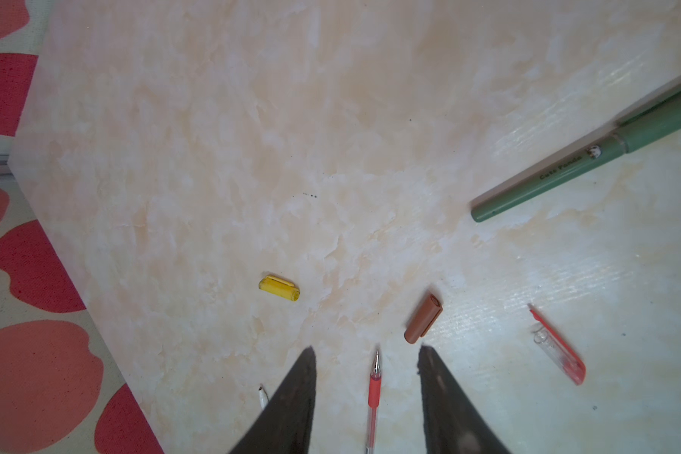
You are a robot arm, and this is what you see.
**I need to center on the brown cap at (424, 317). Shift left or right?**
The brown cap at (424, 317)? right.

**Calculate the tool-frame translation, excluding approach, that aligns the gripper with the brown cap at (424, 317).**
Go 46 mm to the right and 66 mm down.

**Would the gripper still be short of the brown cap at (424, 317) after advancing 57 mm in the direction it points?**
yes

